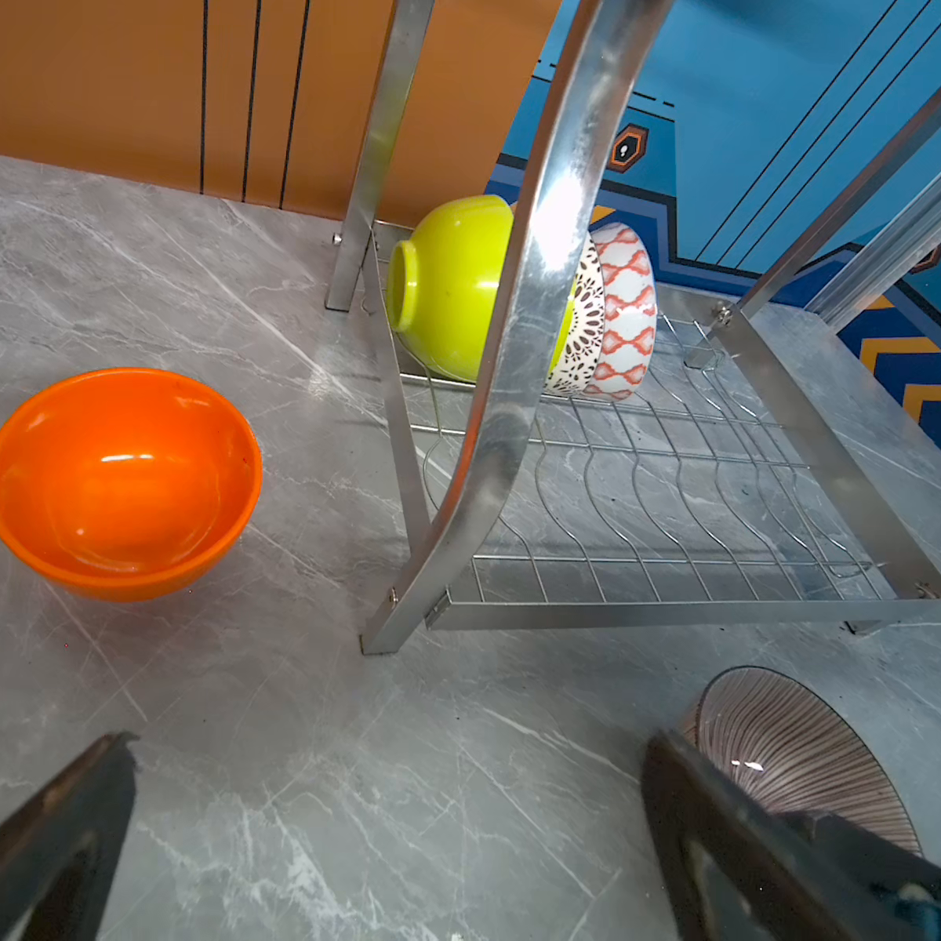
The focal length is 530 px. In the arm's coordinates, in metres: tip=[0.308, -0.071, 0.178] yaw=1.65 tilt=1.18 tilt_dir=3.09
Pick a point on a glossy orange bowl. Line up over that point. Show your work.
Glossy orange bowl: at (120, 481)
Where the gripper would land: (272, 856)
Offset right in the picture ≈ -0.099 m
Offset up in the picture ≈ 0.140 m
Picture right, in the arm's axes = (cos(yaw), sin(yaw)) = (cos(1.65), sin(1.65)) = (-0.079, 0.997)
Picture up, in the arm's axes = (-sin(yaw), cos(yaw)) = (-0.997, -0.079)
Move = offset right × picture right + offset up × picture up = -0.099 × (-0.079, 0.997) + 0.140 × (-0.997, -0.079) = (-0.132, -0.110) m
Goal = tip + move = (0.308, -0.071) + (-0.132, -0.110) = (0.176, -0.181) m
Length of the move = √((-0.132)² + (-0.110)²) = 0.172 m
Lined up before moving (within 0.02 m)? 0.172 ≥ 0.02, so no
